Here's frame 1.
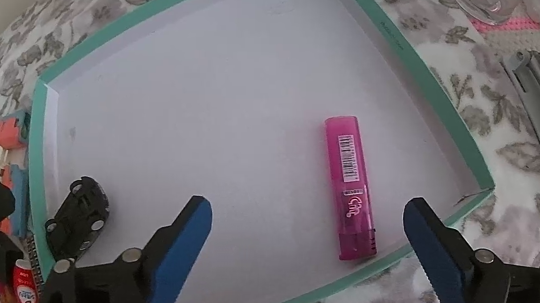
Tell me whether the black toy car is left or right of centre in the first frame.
left
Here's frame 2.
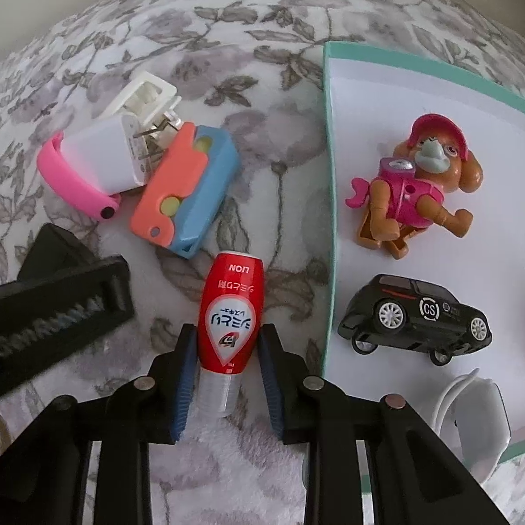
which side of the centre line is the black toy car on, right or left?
right
